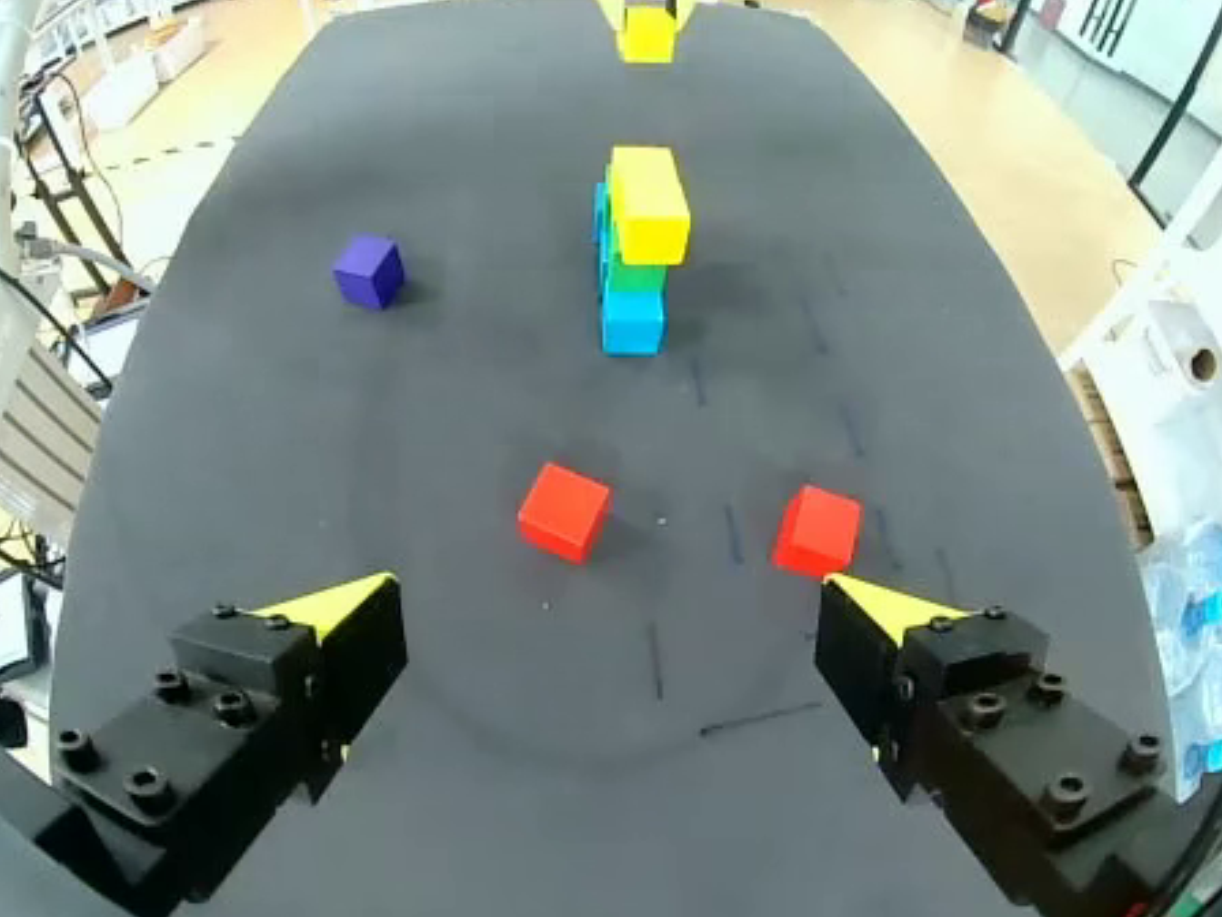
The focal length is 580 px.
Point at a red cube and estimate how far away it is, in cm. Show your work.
Pixel: (563, 511)
Opposite edges: (528, 494), (598, 530)
Size in the image = √((598 − 528)² + (530 − 494)²) = 79 px
Actual size ≈ 3.3 cm
Distance = focal length × actual size ÷ size in the image = 580 × 3.3 ÷ 79 = 24.2 cm
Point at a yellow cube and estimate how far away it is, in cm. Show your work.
Pixel: (653, 222)
Opposite edges: (612, 206), (686, 206)
Size in the image = 686 − 612 = 74 px
Actual size ≈ 3.5 cm
Distance = focal length × actual size ÷ size in the image = 580 × 3.5 ÷ 74 = 27.4 cm
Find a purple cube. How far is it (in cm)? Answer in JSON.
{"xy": [369, 271], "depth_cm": 30.1}
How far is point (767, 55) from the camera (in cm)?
58.5
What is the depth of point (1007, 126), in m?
2.381
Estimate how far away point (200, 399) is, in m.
0.275
